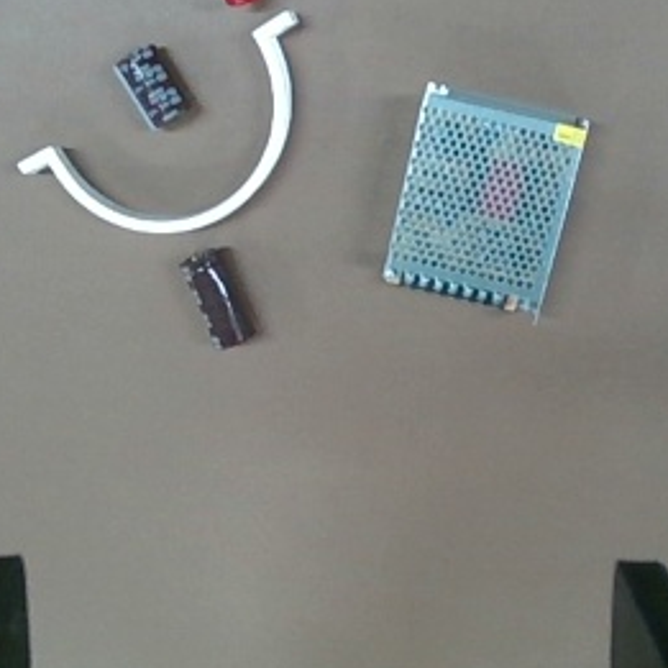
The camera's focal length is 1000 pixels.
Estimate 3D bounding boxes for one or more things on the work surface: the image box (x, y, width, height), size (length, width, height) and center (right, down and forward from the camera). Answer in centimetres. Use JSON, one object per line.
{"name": "black capacitor", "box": [182, 248, 74, 100], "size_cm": [6.2, 2.9, 2.0], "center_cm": [-7.3, -2.4, 65.1]}

